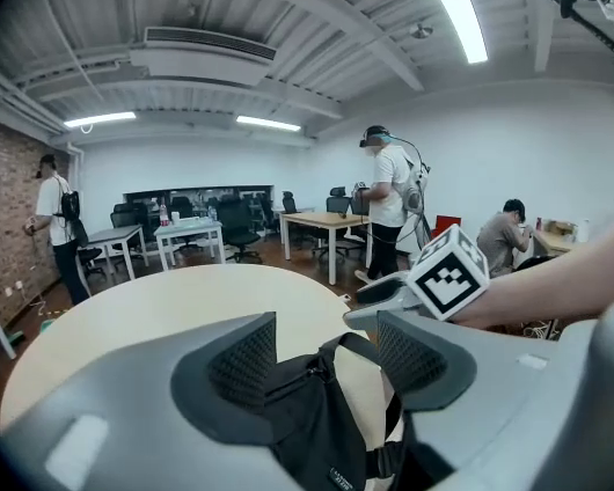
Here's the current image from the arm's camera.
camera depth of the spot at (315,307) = 0.49 metres
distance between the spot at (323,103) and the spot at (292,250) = 2.81 metres
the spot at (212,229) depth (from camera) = 1.96 metres
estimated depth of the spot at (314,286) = 0.59 metres
